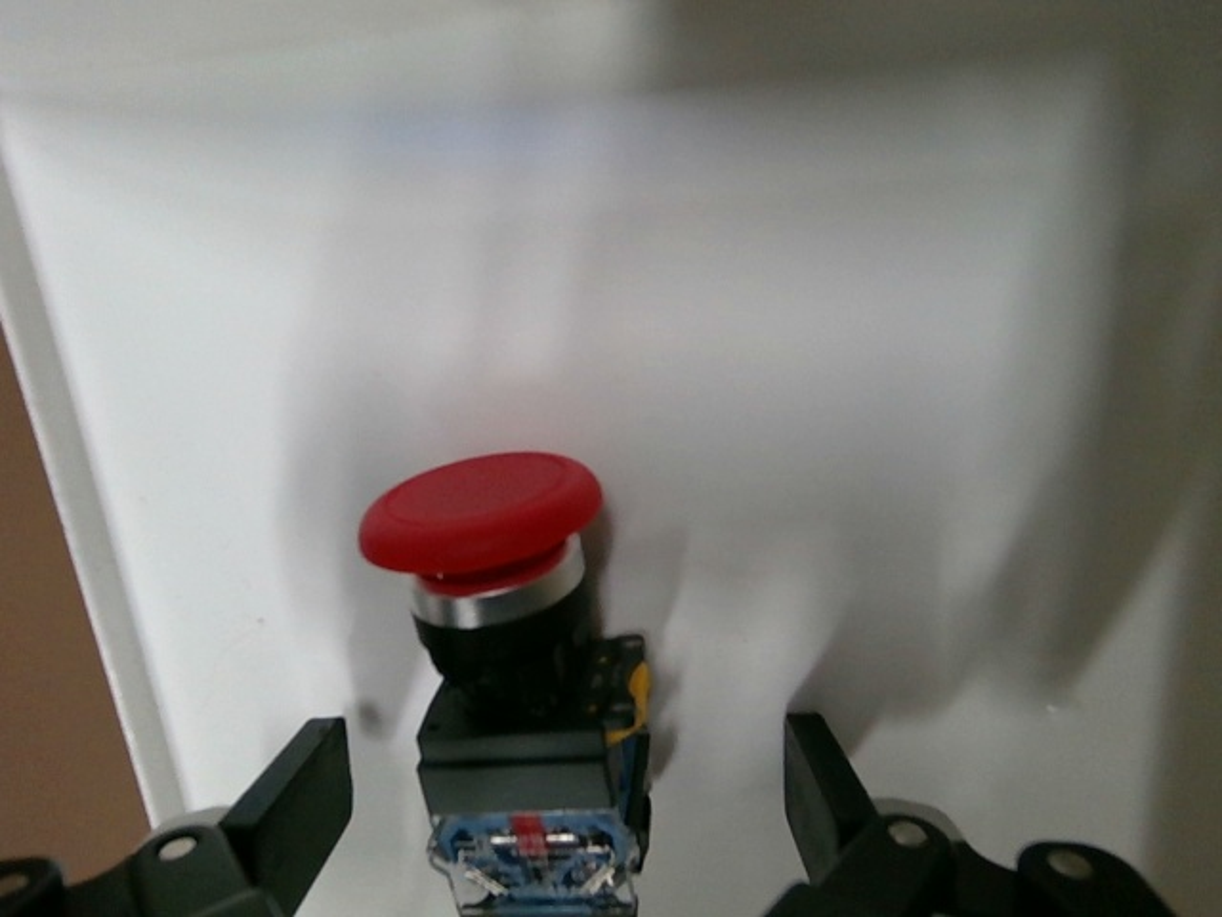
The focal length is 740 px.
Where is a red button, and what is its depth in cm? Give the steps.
Pixel: (485, 514)
Endpoints: (359, 541), (600, 492)
Size in pixels = sqrt((600 - 359)^2 + (541 - 492)^2) = 246 px
Actual size ≈ 3.9 cm
Distance = focal length * actual size / size in pixels = 740 * 3.9 / 246 = 11.7 cm
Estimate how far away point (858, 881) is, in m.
0.09
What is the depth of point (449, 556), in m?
0.11
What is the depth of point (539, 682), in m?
0.12
